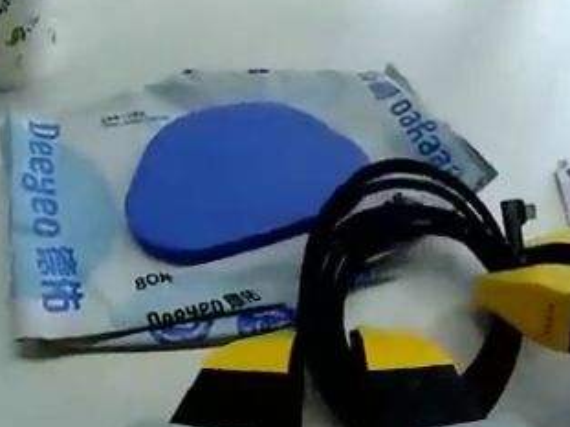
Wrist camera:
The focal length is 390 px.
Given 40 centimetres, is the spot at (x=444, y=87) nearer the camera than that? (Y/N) Y.
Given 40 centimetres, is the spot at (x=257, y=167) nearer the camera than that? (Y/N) Y.
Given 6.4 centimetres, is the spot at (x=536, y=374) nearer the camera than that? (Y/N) N.
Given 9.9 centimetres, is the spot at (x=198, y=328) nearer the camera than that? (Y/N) N.
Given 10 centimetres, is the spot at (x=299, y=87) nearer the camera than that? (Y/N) N.
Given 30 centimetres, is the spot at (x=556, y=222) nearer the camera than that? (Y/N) Y.
